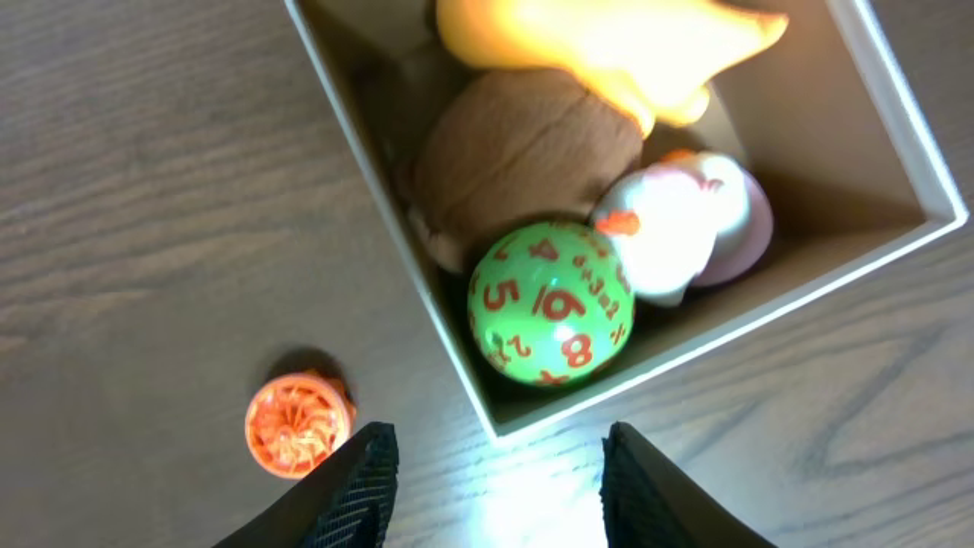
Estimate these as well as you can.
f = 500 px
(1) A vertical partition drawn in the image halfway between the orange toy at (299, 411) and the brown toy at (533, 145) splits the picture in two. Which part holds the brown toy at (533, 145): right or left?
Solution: Right
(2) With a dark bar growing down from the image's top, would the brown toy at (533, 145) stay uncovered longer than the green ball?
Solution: No
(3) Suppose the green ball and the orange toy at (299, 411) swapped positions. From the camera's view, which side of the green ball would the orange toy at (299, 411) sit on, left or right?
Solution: Right
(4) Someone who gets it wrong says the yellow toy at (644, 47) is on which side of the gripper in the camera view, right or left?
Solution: Left
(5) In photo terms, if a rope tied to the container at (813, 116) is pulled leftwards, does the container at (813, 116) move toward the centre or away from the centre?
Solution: Toward the centre
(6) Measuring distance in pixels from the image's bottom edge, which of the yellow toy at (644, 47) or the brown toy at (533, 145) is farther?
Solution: The yellow toy
